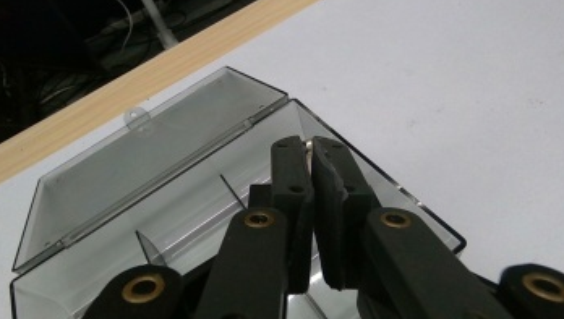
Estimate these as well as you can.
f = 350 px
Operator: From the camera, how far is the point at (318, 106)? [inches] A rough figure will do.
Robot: 10 in.
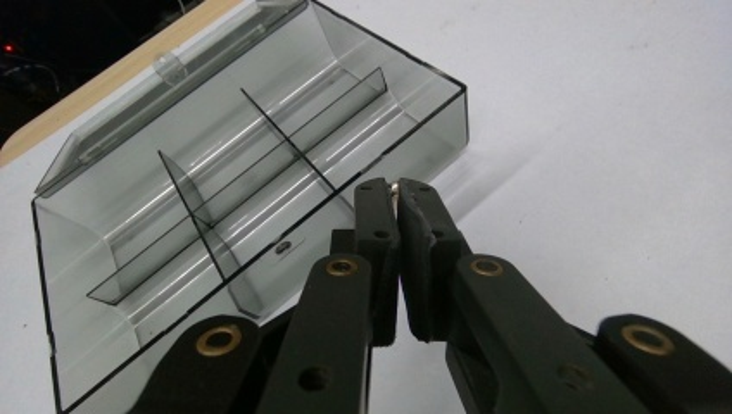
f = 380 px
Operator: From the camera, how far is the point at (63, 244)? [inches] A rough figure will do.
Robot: 7 in.
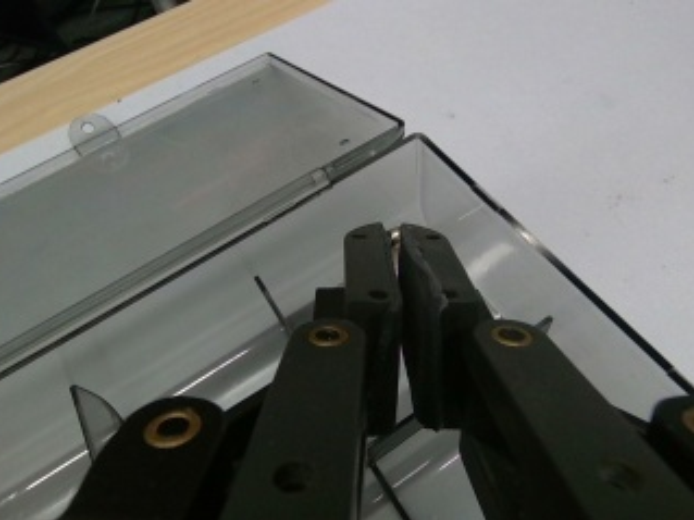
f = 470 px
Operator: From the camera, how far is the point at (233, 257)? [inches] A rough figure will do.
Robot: 5 in.
